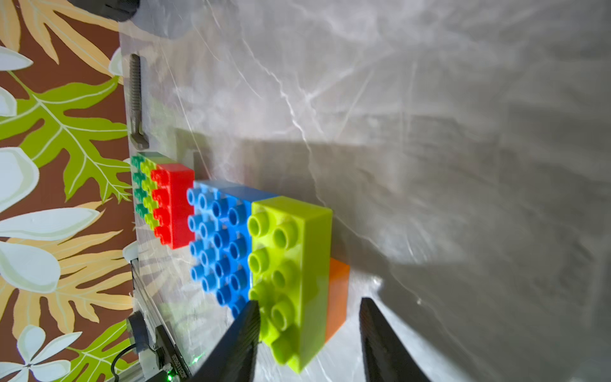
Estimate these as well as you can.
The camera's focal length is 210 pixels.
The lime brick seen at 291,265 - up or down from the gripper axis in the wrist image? up
